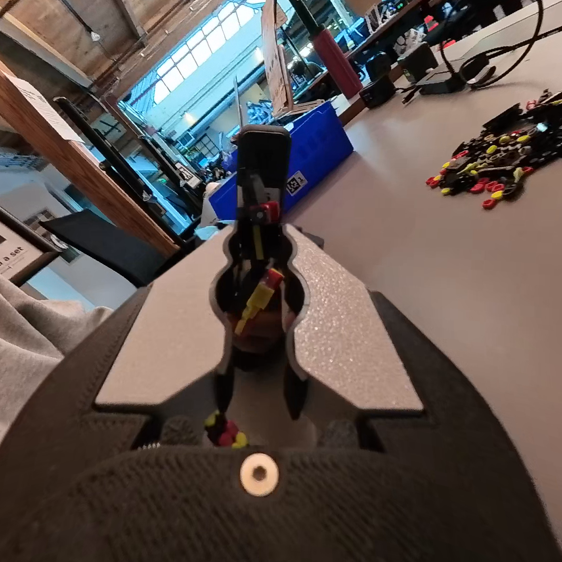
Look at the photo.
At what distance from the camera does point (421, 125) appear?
Roughly 459 mm.
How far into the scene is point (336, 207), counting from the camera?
Roughly 444 mm.
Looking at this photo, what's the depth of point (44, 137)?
Roughly 1631 mm.
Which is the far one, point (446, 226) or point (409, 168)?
Point (409, 168).
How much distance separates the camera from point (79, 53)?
Roughly 4389 mm.
